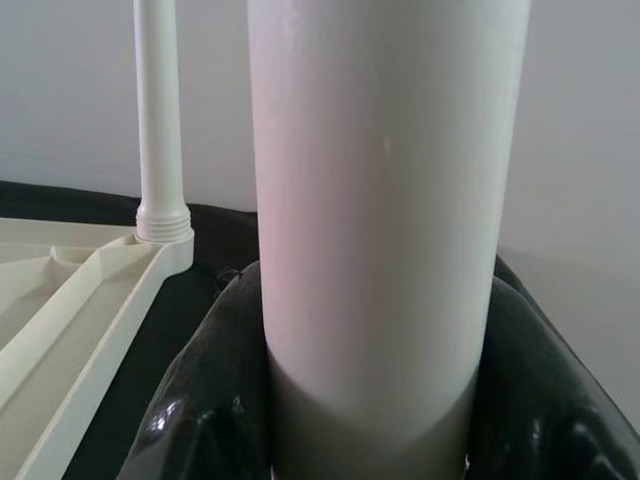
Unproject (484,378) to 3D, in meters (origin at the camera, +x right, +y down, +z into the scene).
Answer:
(0.024, 0.020, 0.063)

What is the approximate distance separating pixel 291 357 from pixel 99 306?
0.365m

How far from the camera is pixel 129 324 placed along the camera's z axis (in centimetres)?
35.7

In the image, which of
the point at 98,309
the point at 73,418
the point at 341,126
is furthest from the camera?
the point at 98,309

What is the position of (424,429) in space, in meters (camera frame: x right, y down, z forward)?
(0.015, 0.027, 0.060)

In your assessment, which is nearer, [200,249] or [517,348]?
[517,348]

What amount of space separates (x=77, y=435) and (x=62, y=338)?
0.300ft

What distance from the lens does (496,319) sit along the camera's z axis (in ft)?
0.212

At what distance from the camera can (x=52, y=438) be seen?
23.7cm

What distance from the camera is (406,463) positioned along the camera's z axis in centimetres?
6.2

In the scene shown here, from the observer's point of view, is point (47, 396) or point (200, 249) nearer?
point (47, 396)

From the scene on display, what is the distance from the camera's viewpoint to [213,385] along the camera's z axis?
0.180ft

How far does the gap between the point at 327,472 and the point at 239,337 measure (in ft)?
0.079

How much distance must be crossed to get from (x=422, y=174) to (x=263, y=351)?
1.35 inches

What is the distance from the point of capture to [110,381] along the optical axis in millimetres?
306

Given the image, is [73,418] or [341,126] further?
[73,418]

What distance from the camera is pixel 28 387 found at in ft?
0.892

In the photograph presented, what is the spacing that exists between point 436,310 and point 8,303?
1.315 feet

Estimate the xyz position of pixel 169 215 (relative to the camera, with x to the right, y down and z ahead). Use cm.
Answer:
(-15.1, -2.5, 42.5)

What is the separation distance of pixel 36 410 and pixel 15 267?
0.167 metres

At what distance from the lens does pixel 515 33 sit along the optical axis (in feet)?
0.177

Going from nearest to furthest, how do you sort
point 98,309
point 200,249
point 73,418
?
point 73,418, point 98,309, point 200,249

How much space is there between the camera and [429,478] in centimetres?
6.4
